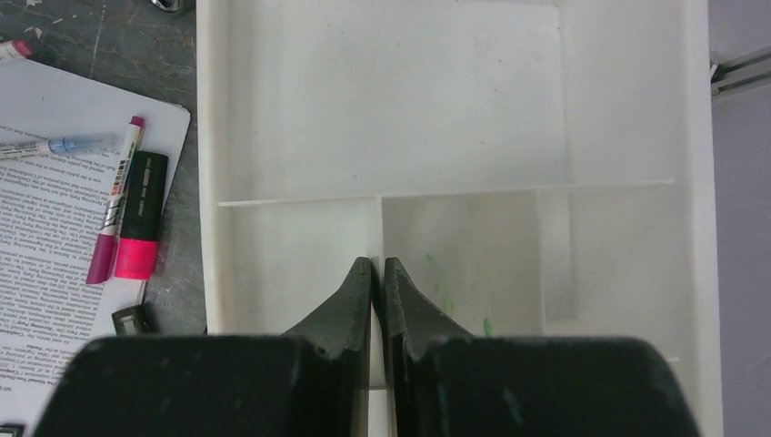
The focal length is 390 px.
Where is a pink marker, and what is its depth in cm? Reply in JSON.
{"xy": [100, 268], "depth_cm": 31.7}
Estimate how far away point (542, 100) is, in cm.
19.4
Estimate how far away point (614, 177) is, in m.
0.178
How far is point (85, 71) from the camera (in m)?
0.328
